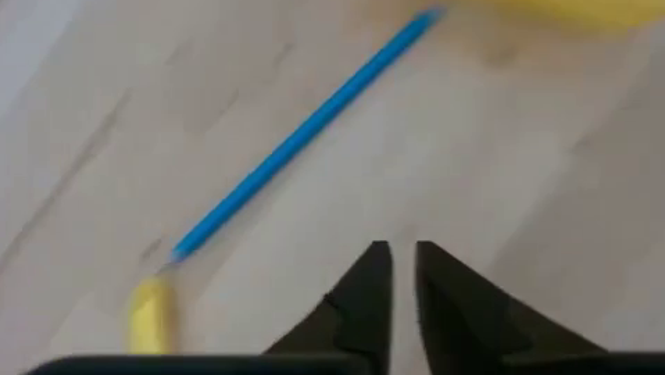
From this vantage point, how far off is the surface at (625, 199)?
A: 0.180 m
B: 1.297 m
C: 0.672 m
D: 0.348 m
A
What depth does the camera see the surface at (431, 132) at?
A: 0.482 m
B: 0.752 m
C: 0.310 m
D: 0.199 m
D
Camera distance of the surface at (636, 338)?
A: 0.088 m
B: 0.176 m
B
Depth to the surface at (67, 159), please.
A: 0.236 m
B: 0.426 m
A
